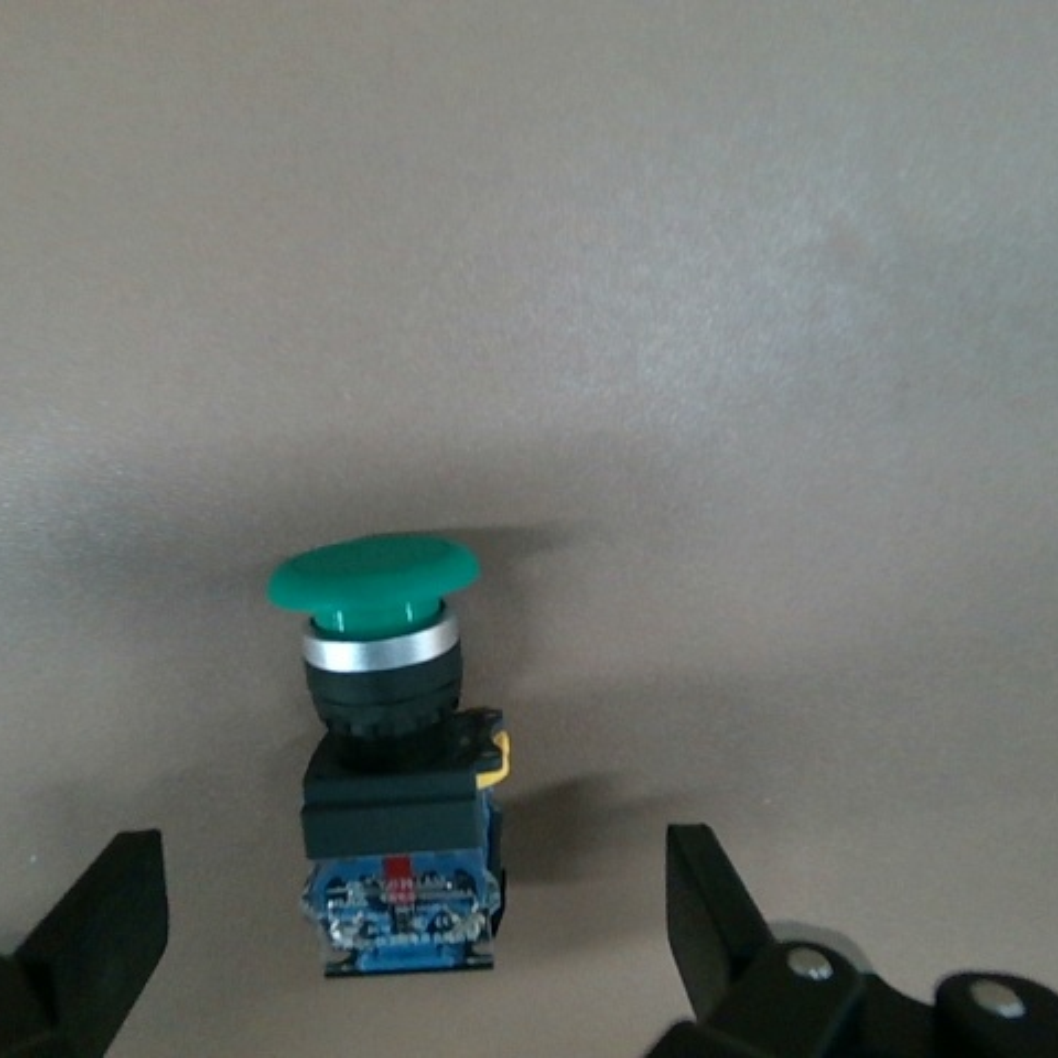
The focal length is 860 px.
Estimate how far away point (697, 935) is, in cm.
12.7
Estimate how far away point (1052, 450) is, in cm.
17.0
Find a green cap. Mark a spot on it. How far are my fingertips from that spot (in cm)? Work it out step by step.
Where the fingertips would meet: at (416, 843), depth: about 16.4 cm
Green cap: at (371, 585), depth: about 15.2 cm
Ahead = object depth - fingertip depth = 15.2 - 16.4 = -1.2 cm
Right of the fingertips: about -0.7 cm
Down from the fingertips: about -5.0 cm
Straight-line distance = sqrt(ahead^2 + right^2 + down^2) = sqrt((-1.2)^2 + (-0.7)^2 + (-5.0)^2) = 5.2 cm
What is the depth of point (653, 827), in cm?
18.4
